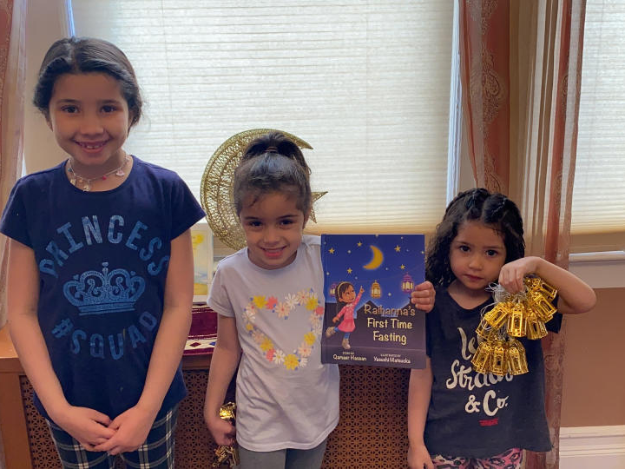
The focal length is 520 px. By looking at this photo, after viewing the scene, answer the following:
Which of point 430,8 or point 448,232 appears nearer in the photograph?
point 448,232

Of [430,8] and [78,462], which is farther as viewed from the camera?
[430,8]

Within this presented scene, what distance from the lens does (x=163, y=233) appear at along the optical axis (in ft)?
3.13

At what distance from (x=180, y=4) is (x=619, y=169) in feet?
4.42

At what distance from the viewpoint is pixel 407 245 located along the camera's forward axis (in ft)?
3.27

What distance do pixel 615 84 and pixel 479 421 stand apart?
1.04 m

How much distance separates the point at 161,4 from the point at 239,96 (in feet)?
1.03

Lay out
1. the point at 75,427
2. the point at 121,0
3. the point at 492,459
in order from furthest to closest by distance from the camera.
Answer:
the point at 121,0 > the point at 492,459 > the point at 75,427

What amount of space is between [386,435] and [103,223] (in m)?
0.85

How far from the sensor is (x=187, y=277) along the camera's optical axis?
38.6 inches

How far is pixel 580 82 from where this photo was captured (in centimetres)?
130

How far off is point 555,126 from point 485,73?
227 millimetres

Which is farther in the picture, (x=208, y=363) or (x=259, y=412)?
(x=208, y=363)

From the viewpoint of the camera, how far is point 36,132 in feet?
4.74

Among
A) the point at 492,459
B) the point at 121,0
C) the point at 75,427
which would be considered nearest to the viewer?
the point at 75,427

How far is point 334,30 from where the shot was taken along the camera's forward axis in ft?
4.75

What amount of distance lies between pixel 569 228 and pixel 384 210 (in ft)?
1.70

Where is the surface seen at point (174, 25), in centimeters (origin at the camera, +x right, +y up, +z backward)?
(-38, 58, -144)

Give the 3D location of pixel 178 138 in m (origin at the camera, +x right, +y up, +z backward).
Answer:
(-0.39, 0.28, -1.52)

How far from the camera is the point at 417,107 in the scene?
1.51 meters

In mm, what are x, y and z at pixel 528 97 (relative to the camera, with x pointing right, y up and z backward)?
(573, 363, -1359)

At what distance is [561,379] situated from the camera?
4.75 ft

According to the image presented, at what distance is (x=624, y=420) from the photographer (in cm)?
168
